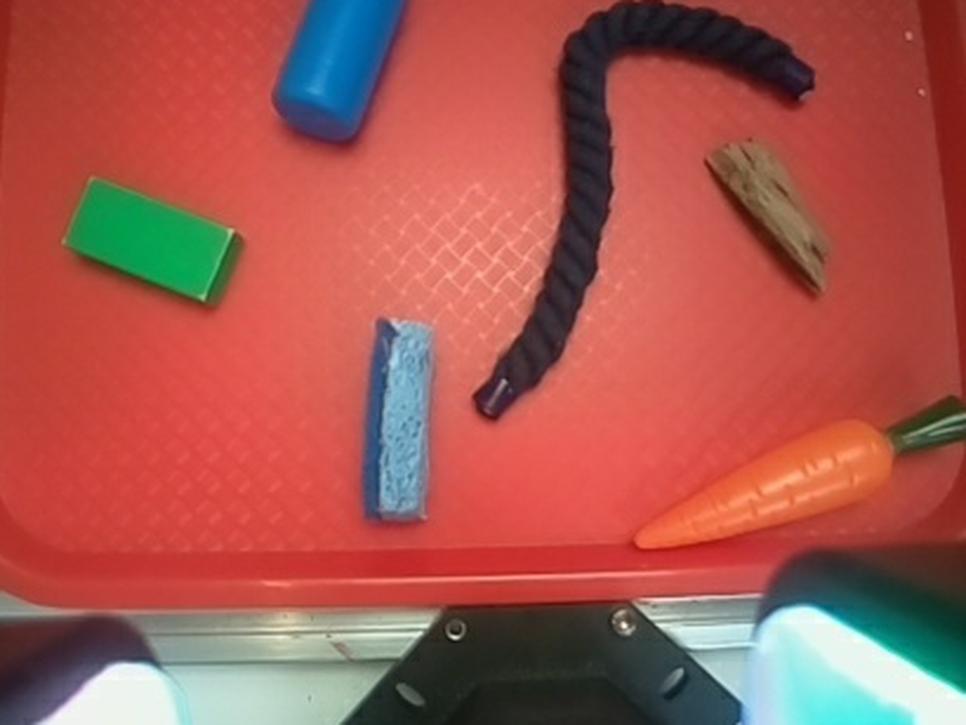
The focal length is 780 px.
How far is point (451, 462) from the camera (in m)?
0.294
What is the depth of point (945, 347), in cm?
30.3
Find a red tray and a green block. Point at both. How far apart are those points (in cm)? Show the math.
Red tray: at (467, 544), depth ≈ 29.2 cm
Green block: at (154, 241), depth ≈ 28.9 cm
Offset across the image ≈ 16.4 cm
Depth offset = 29.2 - 28.9 = 0.3 cm
Straight-line distance = √(offset across the image² + depth offset²) = √(16.4² + 0.3²) = 16.4 cm
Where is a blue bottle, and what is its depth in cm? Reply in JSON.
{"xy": [345, 12], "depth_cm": 27.7}
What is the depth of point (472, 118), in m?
0.304
